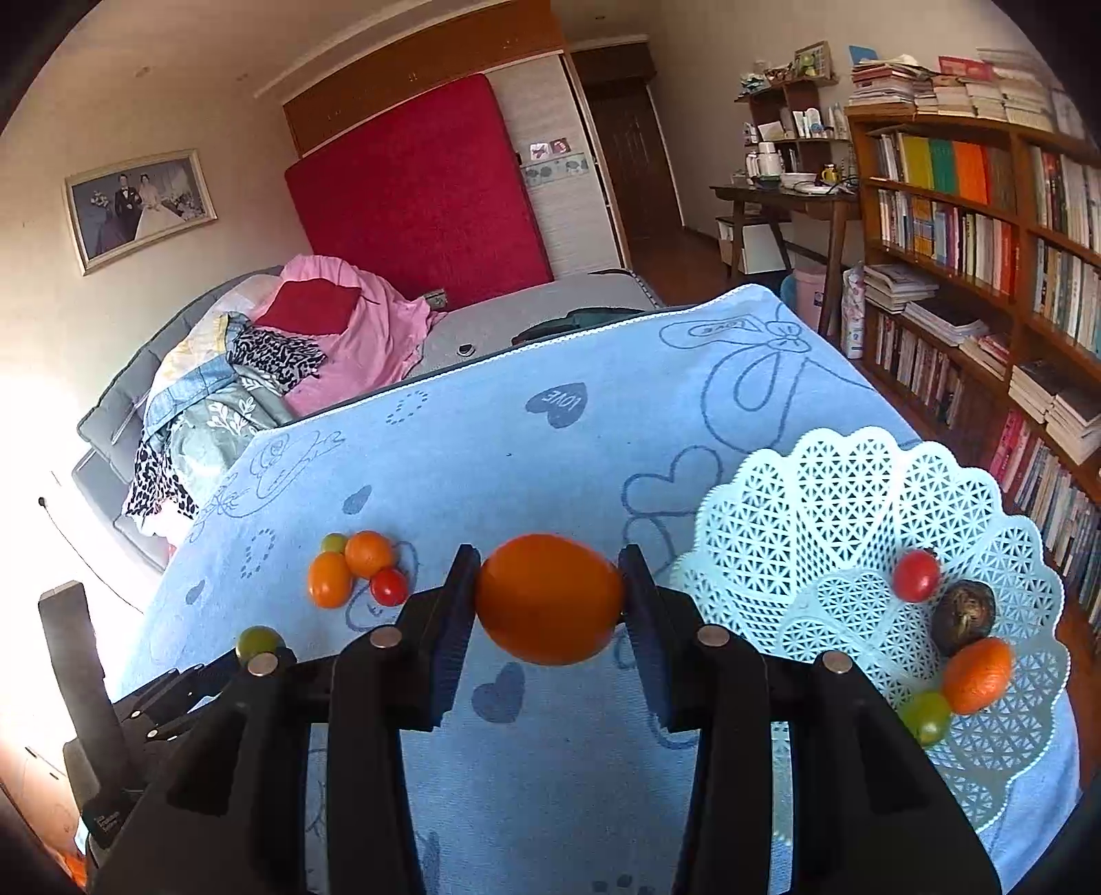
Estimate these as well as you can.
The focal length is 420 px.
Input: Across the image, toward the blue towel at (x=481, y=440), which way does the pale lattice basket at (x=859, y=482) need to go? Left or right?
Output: Left.
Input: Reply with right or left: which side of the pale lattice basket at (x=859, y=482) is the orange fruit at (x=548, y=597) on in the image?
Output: Left.
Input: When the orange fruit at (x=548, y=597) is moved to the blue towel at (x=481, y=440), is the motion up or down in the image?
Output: Up.
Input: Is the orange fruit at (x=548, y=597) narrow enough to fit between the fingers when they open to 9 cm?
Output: Yes.
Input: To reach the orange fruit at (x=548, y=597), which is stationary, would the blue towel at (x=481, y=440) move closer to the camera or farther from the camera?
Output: Closer.
